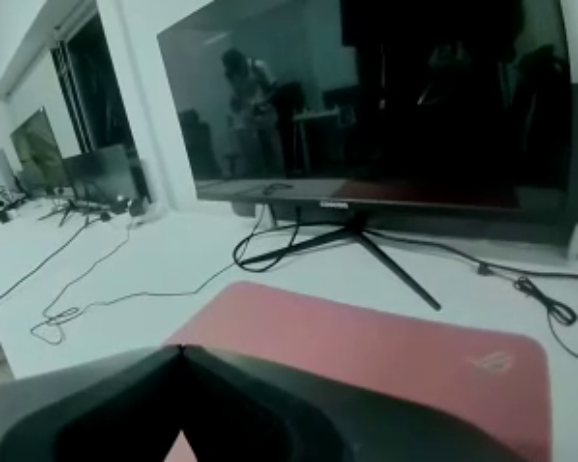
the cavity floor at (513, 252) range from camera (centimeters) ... No cavity floor visible.
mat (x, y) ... (404, 348)
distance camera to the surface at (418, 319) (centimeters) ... 38.2
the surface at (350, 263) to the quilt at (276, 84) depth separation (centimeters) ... No quilt in this image.
